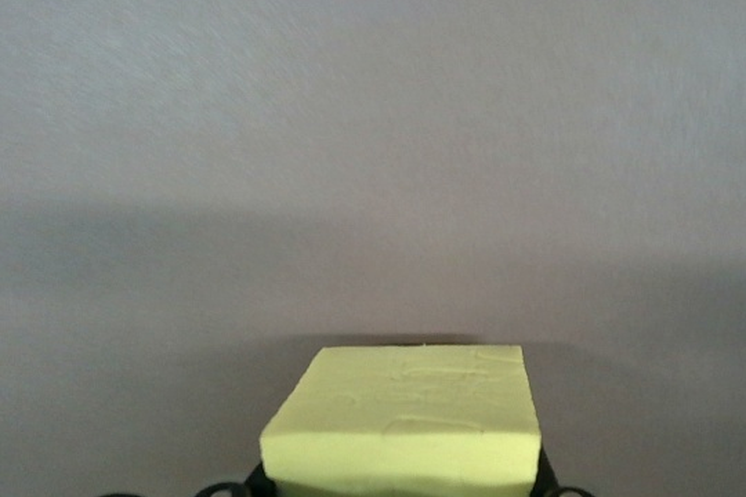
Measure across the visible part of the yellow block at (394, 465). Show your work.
Physical size: about 6.1 cm
Opposite edges: (264, 465), (536, 465)
Size in the image = 536 - 264 = 272 px
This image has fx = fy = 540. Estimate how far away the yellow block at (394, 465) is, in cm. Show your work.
Distance = focal length * physical size / size in the image = 540 * 6.1 / 272 = 12.1 cm
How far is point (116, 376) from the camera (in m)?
0.202
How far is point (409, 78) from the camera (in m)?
0.184
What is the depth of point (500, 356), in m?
0.159
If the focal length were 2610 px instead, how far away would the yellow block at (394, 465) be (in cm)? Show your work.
Distance = focal length * physical size / size in the image = 2610 * 6.1 / 272 = 58.5 cm
